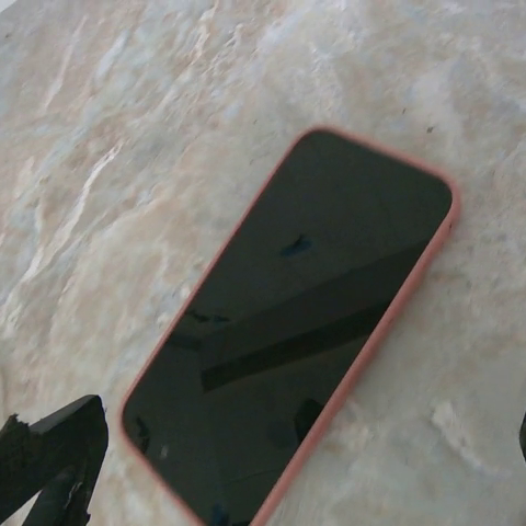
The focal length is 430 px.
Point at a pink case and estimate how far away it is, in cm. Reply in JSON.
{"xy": [300, 330], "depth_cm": 15.2}
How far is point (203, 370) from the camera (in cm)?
16.2
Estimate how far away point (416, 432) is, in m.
0.138
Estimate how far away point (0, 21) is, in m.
0.335
